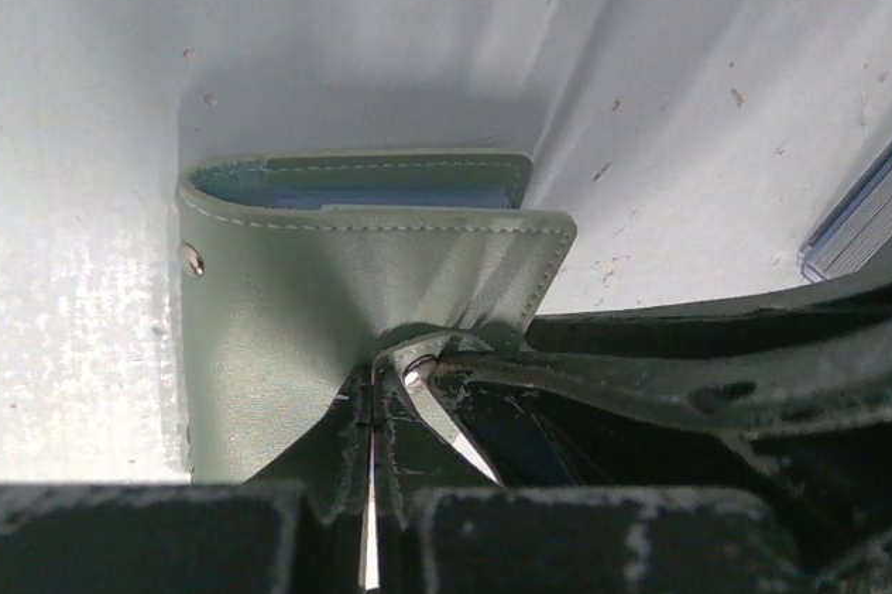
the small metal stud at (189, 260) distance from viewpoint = 120 mm.
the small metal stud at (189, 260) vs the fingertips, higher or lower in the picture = Higher.
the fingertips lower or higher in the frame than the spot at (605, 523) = Higher.
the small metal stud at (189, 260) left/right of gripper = Left.
